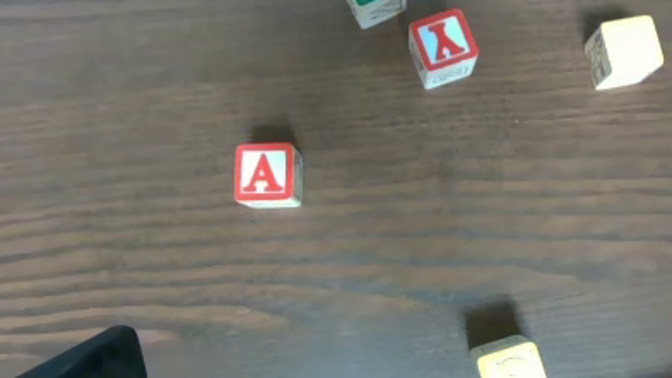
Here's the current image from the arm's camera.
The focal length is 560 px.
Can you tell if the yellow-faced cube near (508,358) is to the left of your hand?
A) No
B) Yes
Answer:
A
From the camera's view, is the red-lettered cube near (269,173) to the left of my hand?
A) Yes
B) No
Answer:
A
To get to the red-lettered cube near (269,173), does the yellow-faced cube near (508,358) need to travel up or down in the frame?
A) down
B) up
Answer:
B
